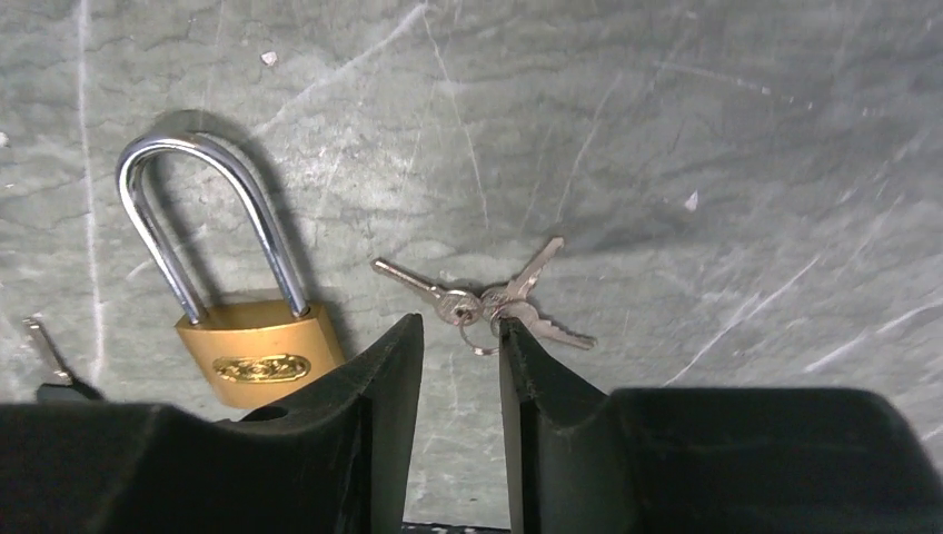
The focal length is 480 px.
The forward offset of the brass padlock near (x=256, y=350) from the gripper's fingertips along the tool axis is 0.4 in.
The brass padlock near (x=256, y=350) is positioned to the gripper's left.
